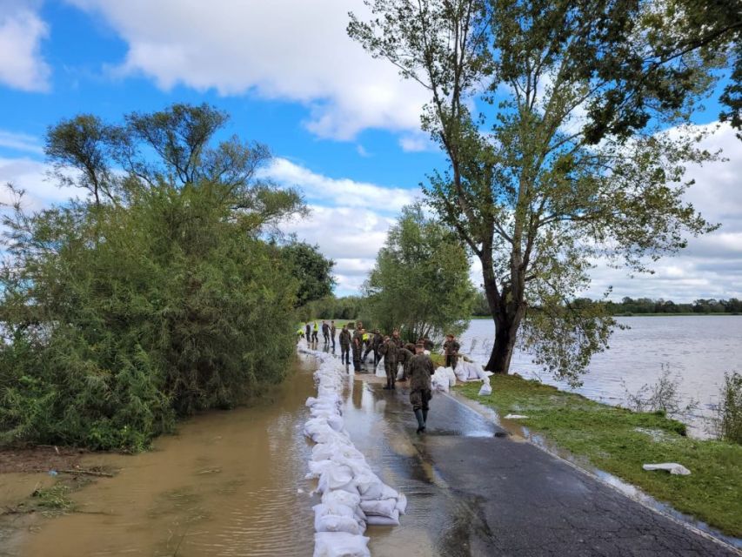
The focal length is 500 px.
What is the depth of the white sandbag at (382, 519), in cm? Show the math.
Edges: (365, 519), (399, 520)
Real span ≈ 34.1 cm
Span in the image = sqrt((399 - 365)^2 + (520 - 519)^2) = 34 px
Depth = focal length * real span / span in the image = 500 * 34.1 / 34 = 501.5 cm
